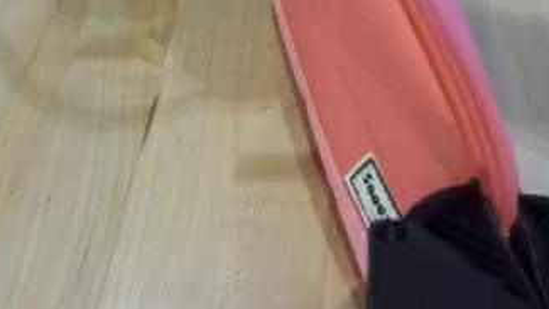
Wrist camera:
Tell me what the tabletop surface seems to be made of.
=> It seems to be made of light-colored wood.
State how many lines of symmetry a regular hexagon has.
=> A regular hexagon has six lines of symmetry.
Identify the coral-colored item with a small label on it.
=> It looks like a soft pouch or case.
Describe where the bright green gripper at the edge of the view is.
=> The gripper is black, at the lower right.
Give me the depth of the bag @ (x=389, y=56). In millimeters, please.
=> About 210 millimeters
